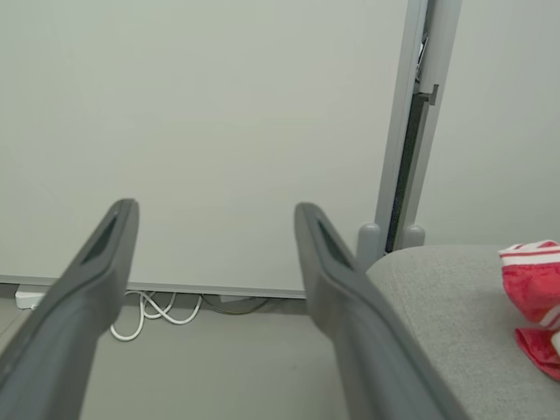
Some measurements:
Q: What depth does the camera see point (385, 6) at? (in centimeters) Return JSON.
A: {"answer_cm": 62.3}
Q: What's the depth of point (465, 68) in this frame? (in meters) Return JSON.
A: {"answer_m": 0.667}
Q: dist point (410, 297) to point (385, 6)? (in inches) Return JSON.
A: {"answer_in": 17.6}
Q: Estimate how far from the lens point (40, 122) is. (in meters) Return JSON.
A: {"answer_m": 0.667}
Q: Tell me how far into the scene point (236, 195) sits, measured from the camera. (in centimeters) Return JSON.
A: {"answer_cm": 74.9}
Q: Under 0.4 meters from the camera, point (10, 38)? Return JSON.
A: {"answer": false}
